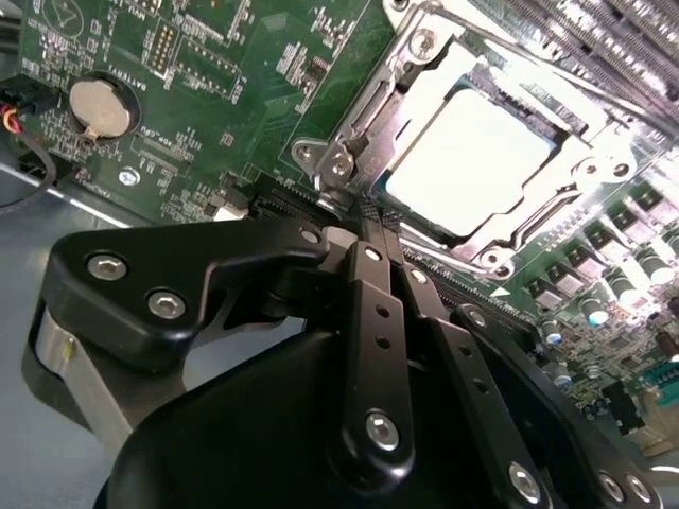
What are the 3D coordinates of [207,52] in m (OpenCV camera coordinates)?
(-0.041, -0.063, 0.132)

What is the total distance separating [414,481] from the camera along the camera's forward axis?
65mm

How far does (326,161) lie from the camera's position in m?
0.15

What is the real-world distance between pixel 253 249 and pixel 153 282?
0.03 m

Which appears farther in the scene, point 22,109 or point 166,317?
point 22,109

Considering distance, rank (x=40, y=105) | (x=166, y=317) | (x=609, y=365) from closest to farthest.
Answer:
(x=166, y=317)
(x=40, y=105)
(x=609, y=365)

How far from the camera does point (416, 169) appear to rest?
0.464ft

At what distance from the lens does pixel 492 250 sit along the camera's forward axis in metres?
0.16

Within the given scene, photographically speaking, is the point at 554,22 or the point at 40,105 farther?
the point at 40,105

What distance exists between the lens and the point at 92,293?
67 millimetres

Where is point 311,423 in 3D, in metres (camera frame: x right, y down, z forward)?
(-0.004, 0.028, 0.067)

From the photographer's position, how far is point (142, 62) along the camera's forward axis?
135 millimetres

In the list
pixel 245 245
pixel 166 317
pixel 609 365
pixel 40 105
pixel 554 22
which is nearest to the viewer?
pixel 166 317

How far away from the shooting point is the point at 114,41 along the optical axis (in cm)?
13.2

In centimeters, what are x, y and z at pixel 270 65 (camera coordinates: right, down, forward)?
(-2.1, -5.9, 13.3)

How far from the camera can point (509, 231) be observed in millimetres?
156

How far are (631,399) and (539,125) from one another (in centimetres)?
15.3

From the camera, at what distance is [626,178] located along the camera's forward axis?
0.14 m

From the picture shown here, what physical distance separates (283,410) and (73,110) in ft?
0.43

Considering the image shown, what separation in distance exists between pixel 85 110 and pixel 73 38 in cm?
2.2

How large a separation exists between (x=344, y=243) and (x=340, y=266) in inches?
0.55

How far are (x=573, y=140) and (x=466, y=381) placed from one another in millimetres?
94
